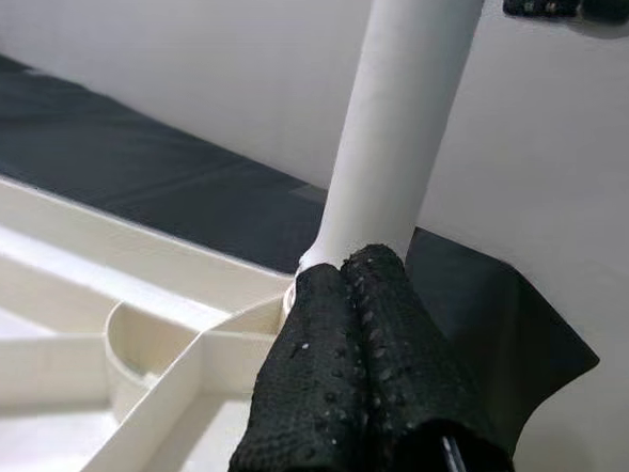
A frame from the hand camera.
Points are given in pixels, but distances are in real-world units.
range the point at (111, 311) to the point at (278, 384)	197mm
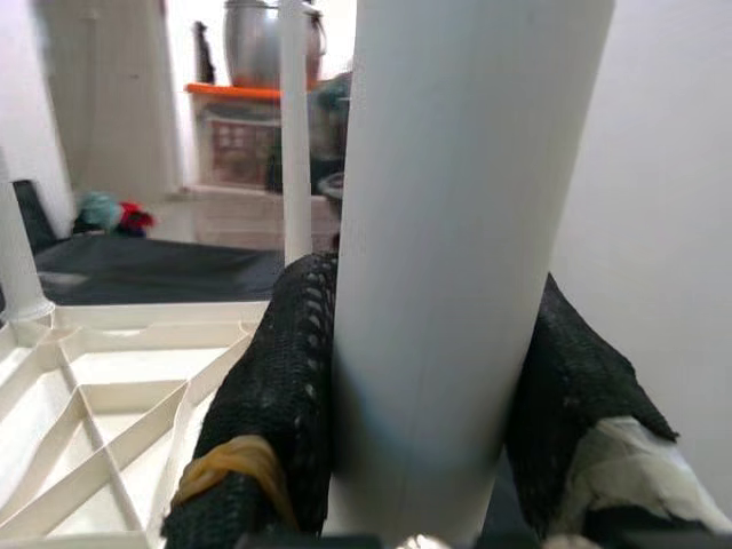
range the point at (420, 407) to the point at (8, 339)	590mm
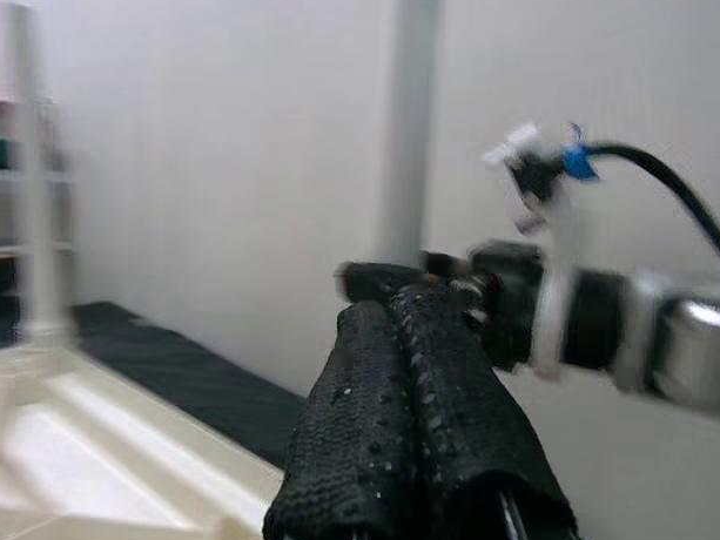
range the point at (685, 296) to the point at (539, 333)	66mm
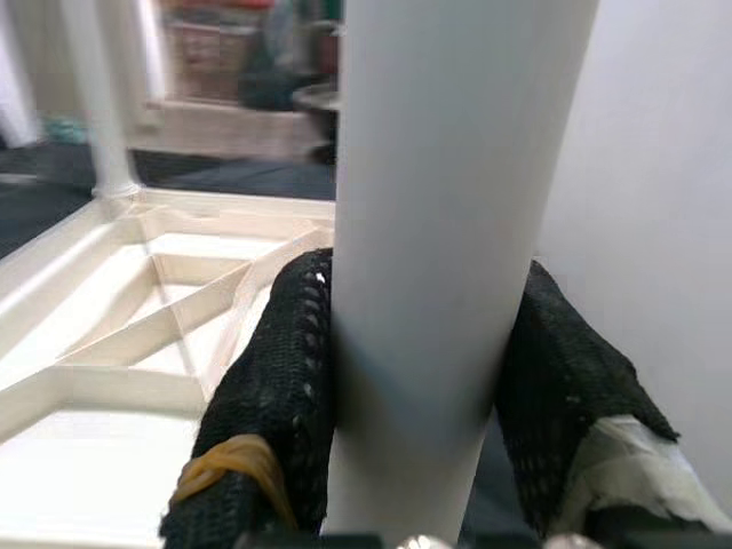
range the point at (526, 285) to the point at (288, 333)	39mm
